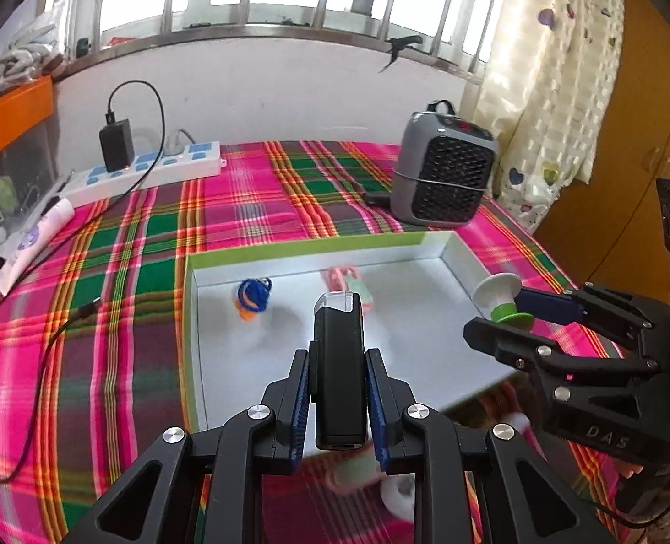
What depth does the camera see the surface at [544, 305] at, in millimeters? Roughly 138 millimeters.
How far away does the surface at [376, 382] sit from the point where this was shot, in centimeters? Roughly 9.2 centimeters.
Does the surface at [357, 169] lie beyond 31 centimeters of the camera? Yes.
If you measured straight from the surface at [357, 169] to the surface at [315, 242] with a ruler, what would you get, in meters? Roughly 0.237 meters.
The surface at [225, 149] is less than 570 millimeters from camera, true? Yes.
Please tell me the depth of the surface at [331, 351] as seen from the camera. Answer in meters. Roughly 0.106 meters.
